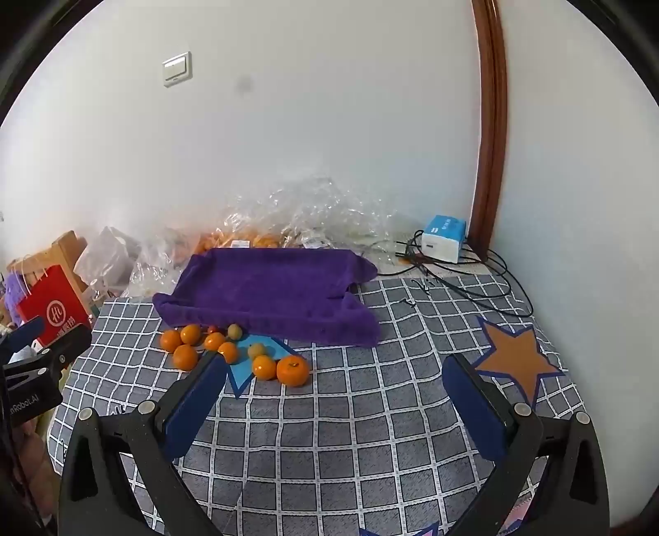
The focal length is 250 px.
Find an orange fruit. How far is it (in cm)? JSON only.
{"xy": [291, 369], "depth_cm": 29.8}
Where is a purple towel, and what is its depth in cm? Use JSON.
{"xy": [296, 295], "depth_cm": 45.4}
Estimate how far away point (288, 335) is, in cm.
37.1
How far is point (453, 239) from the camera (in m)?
0.502
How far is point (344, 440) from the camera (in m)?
0.243
